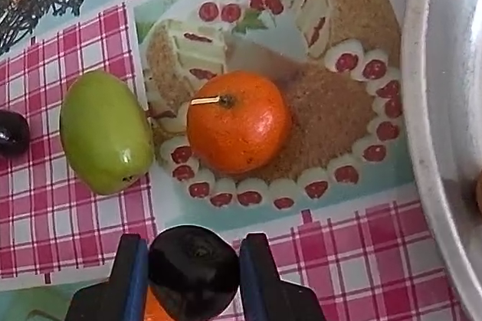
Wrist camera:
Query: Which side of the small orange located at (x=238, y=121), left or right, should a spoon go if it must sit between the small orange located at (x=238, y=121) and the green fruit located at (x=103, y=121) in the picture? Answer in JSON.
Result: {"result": "left"}
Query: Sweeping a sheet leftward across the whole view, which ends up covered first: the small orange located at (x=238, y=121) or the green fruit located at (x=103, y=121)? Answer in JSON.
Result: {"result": "the small orange"}
